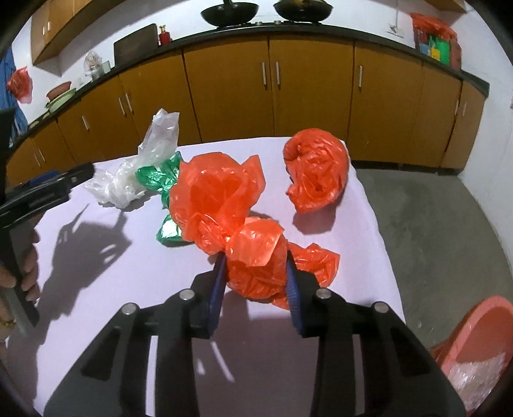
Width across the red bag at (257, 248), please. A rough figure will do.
Approx. 3 cm
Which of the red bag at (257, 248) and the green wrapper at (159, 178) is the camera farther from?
The green wrapper
